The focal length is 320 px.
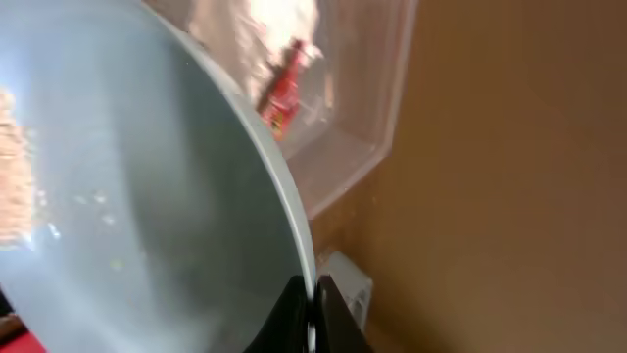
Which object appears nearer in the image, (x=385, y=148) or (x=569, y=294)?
(x=385, y=148)

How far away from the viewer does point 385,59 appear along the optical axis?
328mm

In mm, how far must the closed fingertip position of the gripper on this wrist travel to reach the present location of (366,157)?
291

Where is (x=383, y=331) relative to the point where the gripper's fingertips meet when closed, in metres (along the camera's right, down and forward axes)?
(0.255, 0.526, 1.051)

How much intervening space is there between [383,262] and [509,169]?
50.4 centimetres

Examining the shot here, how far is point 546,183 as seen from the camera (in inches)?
17.97

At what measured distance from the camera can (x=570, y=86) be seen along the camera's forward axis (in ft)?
1.22

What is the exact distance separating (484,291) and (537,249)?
197 millimetres

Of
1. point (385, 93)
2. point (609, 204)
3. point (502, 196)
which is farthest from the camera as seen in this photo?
point (502, 196)

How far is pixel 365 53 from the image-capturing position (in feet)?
1.14

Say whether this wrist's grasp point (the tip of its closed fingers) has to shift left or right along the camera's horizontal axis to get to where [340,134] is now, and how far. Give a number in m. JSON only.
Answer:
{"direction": "right", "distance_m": 0.036}

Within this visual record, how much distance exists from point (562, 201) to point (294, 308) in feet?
1.73

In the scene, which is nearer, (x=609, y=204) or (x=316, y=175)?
(x=316, y=175)

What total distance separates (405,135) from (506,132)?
0.596ft

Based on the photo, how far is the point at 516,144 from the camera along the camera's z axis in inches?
18.00

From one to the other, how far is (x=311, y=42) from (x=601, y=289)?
565 millimetres

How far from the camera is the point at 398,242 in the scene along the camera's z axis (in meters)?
0.81

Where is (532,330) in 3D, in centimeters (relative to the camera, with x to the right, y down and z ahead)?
(44.4, 31.1, 63.8)

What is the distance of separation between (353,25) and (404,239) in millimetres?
575

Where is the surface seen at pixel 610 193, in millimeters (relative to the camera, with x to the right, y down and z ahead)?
(381, 21, 403)

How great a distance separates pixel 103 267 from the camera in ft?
0.47

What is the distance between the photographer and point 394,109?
35.3 cm

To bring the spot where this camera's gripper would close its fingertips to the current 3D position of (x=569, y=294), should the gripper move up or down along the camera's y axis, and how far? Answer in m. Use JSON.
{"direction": "down", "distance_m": 0.163}

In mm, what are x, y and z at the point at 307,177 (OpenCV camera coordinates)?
(-7, 1, 361)

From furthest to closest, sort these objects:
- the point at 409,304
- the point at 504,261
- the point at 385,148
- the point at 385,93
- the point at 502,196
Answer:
the point at 409,304
the point at 504,261
the point at 502,196
the point at 385,148
the point at 385,93

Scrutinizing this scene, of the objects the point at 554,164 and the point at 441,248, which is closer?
the point at 554,164

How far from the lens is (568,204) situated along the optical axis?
450 millimetres
